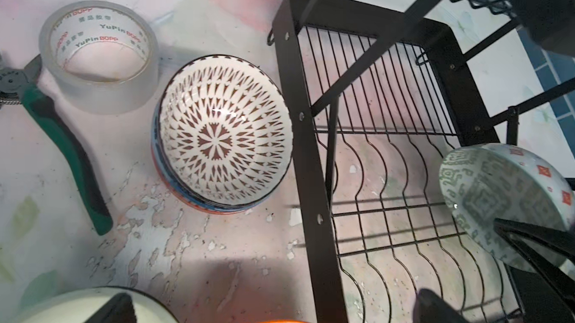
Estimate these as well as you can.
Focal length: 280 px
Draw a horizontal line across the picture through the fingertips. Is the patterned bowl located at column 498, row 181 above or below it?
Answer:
above
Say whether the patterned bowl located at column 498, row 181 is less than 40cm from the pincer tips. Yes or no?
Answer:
yes
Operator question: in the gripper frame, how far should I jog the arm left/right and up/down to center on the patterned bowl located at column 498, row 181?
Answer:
right: 21.0cm, then down: 6.1cm
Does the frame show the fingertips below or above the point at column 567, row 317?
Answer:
above
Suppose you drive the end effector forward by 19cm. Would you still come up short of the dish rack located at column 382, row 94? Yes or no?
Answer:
yes
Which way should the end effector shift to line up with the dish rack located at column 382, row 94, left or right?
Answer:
right
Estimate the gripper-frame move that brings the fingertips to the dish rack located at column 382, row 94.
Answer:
right: 17.2cm, then down: 5.0cm, then forward: 34.6cm
